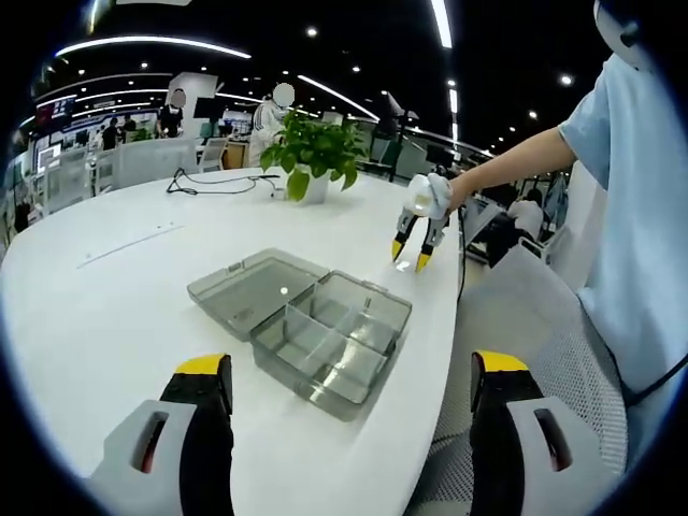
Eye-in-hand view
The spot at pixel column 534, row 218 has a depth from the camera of 2017 millimetres.
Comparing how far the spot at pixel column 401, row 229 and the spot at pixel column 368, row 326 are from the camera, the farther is the spot at pixel column 401, row 229.
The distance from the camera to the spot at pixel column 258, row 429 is 143 millimetres.
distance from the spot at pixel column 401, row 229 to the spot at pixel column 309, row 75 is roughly 5503 millimetres
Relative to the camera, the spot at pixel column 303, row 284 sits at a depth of 304 millimetres.
